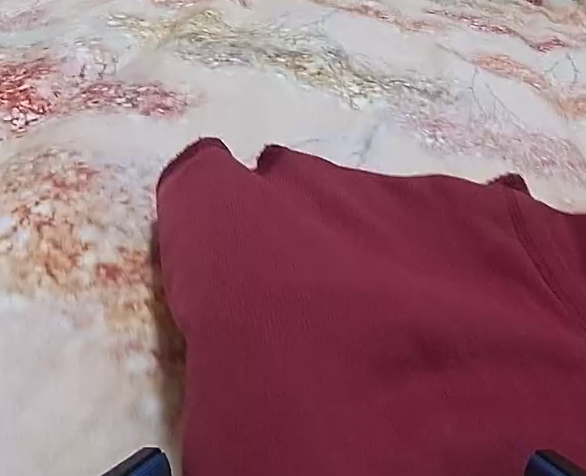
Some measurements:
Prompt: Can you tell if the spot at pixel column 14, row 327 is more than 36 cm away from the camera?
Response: nope

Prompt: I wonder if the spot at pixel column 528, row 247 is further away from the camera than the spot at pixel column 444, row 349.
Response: yep

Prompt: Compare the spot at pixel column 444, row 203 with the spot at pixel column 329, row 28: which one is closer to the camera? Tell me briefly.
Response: The spot at pixel column 444, row 203.

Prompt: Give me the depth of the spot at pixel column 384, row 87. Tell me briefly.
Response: Close to 51.7 cm.

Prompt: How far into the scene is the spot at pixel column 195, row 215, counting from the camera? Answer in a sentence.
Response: That's 23.1 cm.

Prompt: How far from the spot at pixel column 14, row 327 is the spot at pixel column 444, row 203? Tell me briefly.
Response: Just about 18.9 cm.

